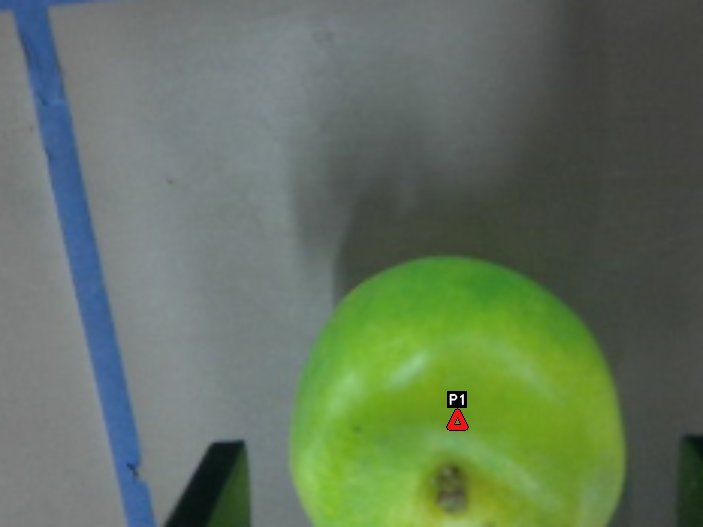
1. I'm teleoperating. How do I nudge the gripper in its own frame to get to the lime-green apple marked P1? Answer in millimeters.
1 mm to the left, 11 mm up and 6 mm back, gripper frame.
